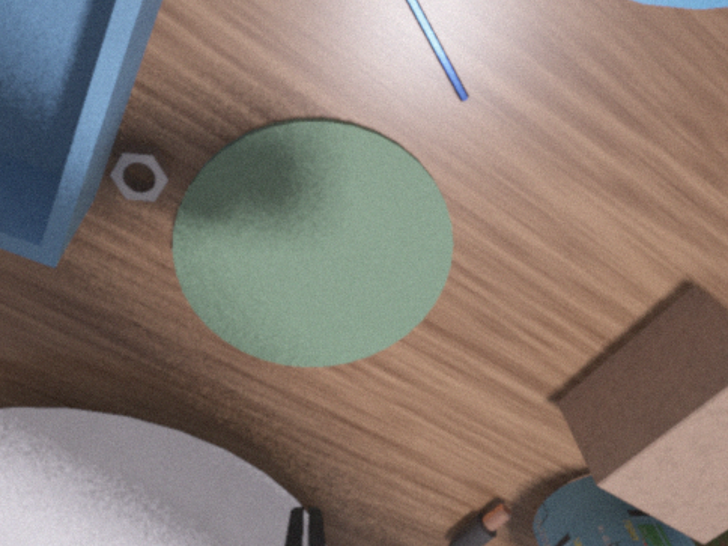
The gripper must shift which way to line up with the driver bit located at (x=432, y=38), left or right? right
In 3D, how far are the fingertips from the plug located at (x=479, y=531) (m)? 0.210m
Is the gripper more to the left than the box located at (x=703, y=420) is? yes
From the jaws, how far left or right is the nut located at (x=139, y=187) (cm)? left 5.8cm
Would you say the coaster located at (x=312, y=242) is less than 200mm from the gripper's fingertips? yes
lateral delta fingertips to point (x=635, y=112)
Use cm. right 10.8cm
